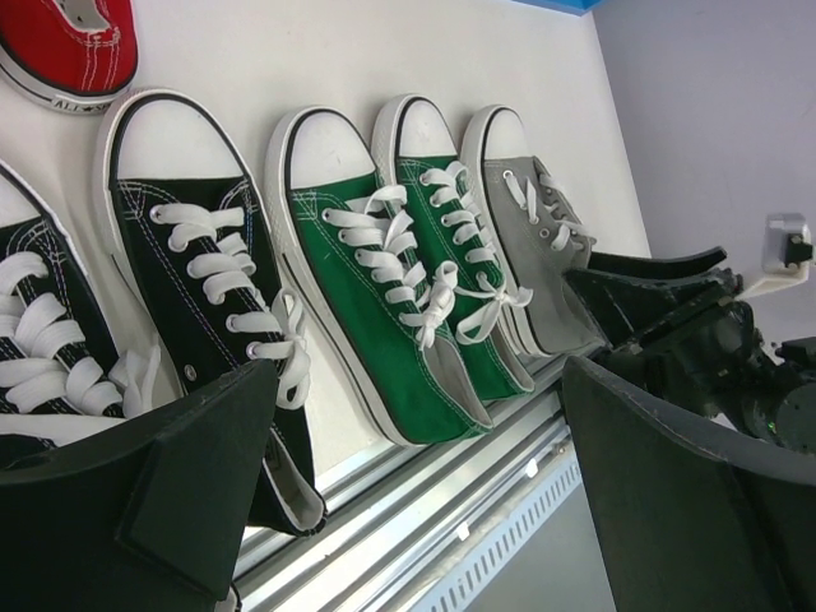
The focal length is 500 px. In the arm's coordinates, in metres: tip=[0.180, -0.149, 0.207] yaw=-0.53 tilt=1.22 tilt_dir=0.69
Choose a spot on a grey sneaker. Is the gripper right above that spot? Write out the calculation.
Grey sneaker: at (542, 239)
Spot straight below the gripper: (197, 391)
Gap right in the image ≈ 0.283 m
Gap up in the image ≈ 0.147 m
Image right, in the arm's axes = (cos(yaw), sin(yaw)) = (cos(-0.53), sin(-0.53)) = (0.863, -0.506)
Image up, in the arm's axes = (-sin(yaw), cos(yaw)) = (0.506, 0.863)
Move = gap right * image right + gap up * image up = 0.283 * (0.863, -0.506) + 0.147 * (0.506, 0.863) = (0.319, -0.016) m
Goal = tip + move = (0.180, -0.149) + (0.319, -0.016) = (0.499, -0.165) m
Distance to move = sqrt(0.319^2 + (-0.016)^2) = 0.319 m
Lined up (within 0.02 m)? 0.319 >= 0.02, so no
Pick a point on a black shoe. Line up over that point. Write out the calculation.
Black shoe: at (185, 228)
Spot straight below the gripper: (197, 391)
Gap right in the image ≈ -0.031 m
Gap up in the image ≈ 0.077 m
Image right, in the arm's axes = (cos(yaw), sin(yaw)) = (cos(-0.53), sin(-0.53)) = (0.863, -0.506)
Image up, in the arm's axes = (-sin(yaw), cos(yaw)) = (0.506, 0.863)
Move = gap right * image right + gap up * image up = -0.031 * (0.863, -0.506) + 0.077 * (0.506, 0.863) = (0.012, 0.082) m
Goal = tip + move = (0.180, -0.149) + (0.012, 0.082) = (0.192, -0.067) m
Distance to move = sqrt(0.012^2 + 0.082^2) = 0.083 m
Lined up already (within 0.02 m)? 0.083 >= 0.02, so no
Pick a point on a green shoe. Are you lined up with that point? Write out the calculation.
Green shoe: at (412, 147)
Spot straight below the gripper: (197, 391)
Gap right in the image ≈ 0.130 m
Gap up in the image ≈ 0.189 m
Image right, in the arm's axes = (cos(yaw), sin(yaw)) = (cos(-0.53), sin(-0.53)) = (0.863, -0.506)
Image up, in the arm's axes = (-sin(yaw), cos(yaw)) = (0.506, 0.863)
Move = gap right * image right + gap up * image up = 0.130 * (0.863, -0.506) + 0.189 * (0.506, 0.863) = (0.208, 0.097) m
Goal = tip + move = (0.180, -0.149) + (0.208, 0.097) = (0.388, -0.052) m
Distance to move = sqrt(0.208^2 + 0.097^2) = 0.230 m
Lined up (within 0.02 m)? 0.230 >= 0.02, so no
